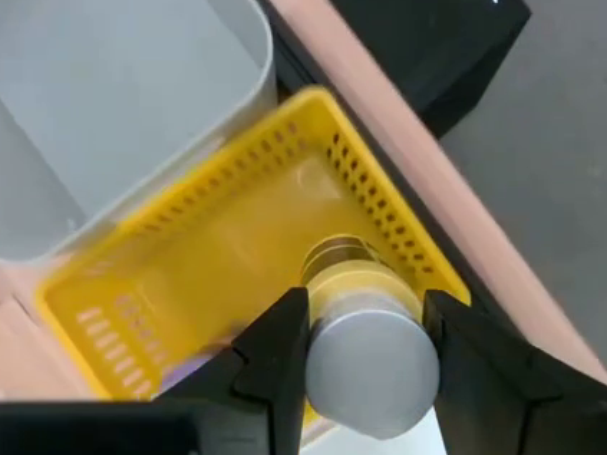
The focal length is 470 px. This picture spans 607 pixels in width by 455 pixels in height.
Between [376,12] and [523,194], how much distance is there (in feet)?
2.243

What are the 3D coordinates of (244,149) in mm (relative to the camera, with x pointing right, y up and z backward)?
(-24, 32, -195)

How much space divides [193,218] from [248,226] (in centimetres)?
3.1

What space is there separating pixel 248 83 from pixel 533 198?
3.296 feet

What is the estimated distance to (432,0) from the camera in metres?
0.570

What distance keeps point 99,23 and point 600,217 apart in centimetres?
114.6

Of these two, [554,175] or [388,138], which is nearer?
[388,138]

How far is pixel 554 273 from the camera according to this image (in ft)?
3.506

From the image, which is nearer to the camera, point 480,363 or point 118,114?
point 480,363

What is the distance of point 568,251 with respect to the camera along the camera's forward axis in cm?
106.6

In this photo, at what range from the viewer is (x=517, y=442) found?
0.061 metres

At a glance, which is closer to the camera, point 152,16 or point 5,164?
point 5,164

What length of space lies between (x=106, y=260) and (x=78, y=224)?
0.048 m

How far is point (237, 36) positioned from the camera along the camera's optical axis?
244 millimetres

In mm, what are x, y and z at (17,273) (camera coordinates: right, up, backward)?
(-158, -25, -263)

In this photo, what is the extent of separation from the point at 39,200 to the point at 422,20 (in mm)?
502

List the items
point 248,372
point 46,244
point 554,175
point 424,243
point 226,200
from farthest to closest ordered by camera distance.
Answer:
point 554,175, point 226,200, point 46,244, point 424,243, point 248,372

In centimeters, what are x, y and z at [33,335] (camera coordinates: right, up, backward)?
(-14.9, -6.0, -26.3)

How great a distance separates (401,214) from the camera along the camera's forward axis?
0.620 ft

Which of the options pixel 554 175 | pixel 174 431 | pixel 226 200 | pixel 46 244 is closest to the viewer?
pixel 174 431

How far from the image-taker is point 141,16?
0.253 meters

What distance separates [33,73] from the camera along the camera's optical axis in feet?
0.852

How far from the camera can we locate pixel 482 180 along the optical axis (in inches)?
42.58
